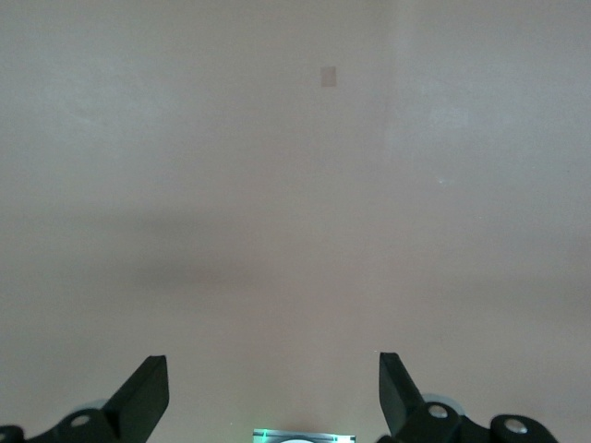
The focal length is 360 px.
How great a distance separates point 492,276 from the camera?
60.9cm

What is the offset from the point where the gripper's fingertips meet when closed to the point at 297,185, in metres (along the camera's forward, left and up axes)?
(0.421, -0.009, 0.127)

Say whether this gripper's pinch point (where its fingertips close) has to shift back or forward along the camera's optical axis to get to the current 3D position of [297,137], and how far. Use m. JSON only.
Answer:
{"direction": "forward", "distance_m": 0.405}

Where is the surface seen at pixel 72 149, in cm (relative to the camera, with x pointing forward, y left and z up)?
(58.1, 36.9, 12.5)

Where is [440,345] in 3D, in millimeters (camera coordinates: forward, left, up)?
(637, -255, -215)

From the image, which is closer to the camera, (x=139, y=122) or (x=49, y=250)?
(x=139, y=122)

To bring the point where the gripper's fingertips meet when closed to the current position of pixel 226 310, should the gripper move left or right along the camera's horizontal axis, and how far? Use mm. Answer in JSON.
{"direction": "left", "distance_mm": 116}

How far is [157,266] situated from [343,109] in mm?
408

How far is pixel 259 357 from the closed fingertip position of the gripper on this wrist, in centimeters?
52.1

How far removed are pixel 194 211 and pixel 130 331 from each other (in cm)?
25.6

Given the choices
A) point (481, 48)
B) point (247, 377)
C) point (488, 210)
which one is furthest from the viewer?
point (247, 377)

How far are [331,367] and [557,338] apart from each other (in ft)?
1.33

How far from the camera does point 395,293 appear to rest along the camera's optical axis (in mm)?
619

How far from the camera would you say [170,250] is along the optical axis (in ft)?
2.01

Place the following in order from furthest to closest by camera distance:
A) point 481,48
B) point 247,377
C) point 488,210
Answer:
point 247,377 > point 488,210 > point 481,48

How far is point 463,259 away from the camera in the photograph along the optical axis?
0.60 metres

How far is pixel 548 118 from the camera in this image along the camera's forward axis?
556 mm

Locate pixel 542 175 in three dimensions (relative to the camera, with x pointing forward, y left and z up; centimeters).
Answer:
(57.4, -39.5, 8.0)

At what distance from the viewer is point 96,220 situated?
60.3 centimetres

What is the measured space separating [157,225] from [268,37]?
0.35 meters

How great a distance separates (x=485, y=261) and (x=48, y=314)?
0.78 meters

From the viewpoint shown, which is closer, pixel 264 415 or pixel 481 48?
pixel 481 48

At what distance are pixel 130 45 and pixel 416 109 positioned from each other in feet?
1.49

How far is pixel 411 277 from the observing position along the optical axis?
2.009 feet

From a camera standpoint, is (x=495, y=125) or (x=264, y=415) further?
(x=264, y=415)

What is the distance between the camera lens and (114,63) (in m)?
0.55

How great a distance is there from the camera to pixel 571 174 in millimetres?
572
